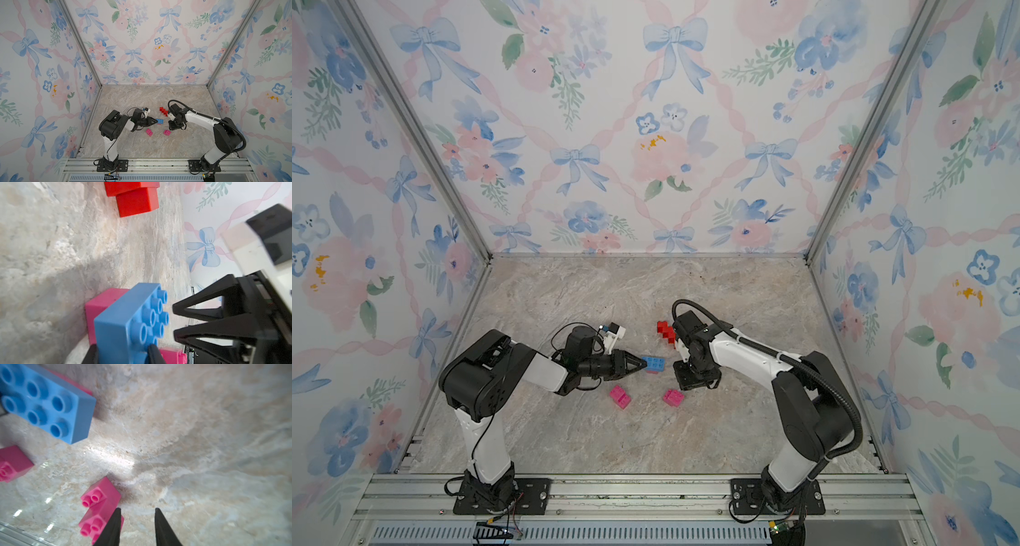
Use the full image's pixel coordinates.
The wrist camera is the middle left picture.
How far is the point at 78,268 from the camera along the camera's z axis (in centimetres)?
10.3

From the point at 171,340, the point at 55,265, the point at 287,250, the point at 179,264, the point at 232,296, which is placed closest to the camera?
the point at 55,265

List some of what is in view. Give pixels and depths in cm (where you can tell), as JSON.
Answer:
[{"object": "pink brick", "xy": [104, 306]}, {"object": "blue lego brick", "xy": [120, 333], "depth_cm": 8.2}]

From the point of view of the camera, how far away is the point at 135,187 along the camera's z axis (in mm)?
127

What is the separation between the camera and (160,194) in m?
0.30

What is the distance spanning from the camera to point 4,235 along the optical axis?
2.45 inches

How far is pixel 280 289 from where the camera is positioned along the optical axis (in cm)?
15.0

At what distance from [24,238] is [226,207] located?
2.067 ft

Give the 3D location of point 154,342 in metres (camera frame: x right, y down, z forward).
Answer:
(0.004, 0.036, 0.101)

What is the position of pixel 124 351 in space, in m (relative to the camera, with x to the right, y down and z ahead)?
(-0.011, 0.034, 0.083)

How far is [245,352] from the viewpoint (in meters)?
0.18

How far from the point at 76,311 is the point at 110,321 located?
0.103 feet

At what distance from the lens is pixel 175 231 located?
40.5cm

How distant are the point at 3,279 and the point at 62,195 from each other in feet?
0.18

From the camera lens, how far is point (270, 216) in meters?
0.14

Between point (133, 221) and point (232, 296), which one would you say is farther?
point (232, 296)

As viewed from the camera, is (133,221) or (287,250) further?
(133,221)

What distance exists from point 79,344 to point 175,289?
0.28m
